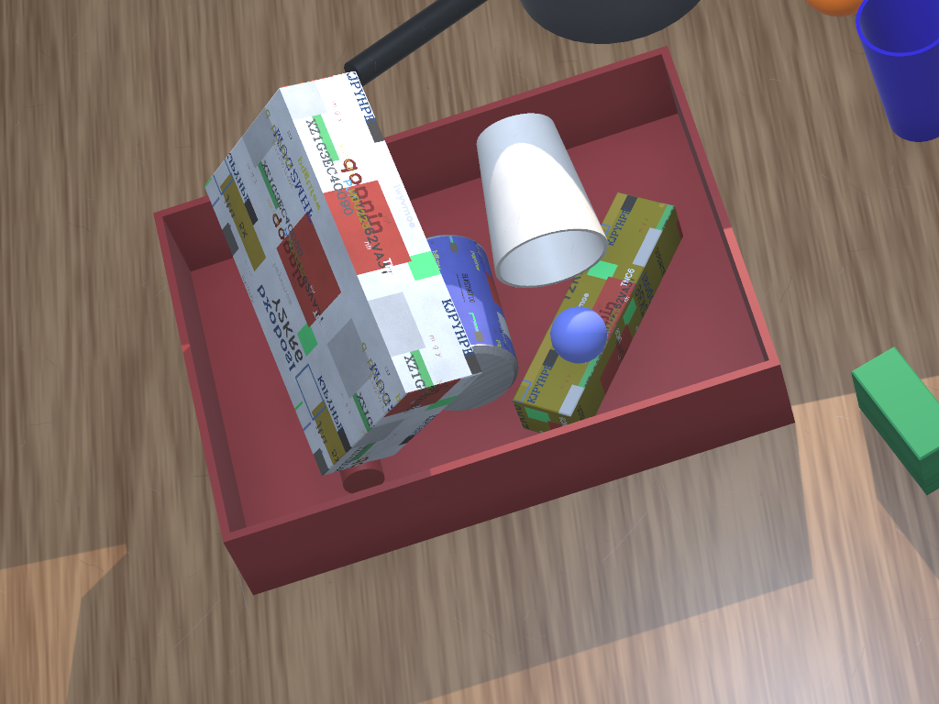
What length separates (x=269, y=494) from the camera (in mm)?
2263

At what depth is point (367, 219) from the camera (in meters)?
2.100

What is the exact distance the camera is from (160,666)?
2207 millimetres

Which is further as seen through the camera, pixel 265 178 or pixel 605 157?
pixel 605 157

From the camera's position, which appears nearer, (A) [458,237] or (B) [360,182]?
(B) [360,182]

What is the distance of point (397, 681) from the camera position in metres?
2.158

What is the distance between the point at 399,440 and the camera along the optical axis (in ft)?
7.162

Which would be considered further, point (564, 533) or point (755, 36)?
point (755, 36)

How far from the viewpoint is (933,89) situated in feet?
7.398

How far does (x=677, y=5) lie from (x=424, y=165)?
23.8cm

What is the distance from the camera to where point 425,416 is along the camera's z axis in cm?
214.4

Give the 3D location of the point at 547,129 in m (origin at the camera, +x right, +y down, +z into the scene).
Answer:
(0.056, -0.159, 2.245)

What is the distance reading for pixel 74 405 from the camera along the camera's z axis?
7.710 ft

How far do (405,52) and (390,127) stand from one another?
11.6 cm

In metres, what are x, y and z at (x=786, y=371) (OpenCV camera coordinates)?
(0.224, 0.014, 2.227)

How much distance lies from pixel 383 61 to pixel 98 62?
323mm

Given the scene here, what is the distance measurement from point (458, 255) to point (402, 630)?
276mm
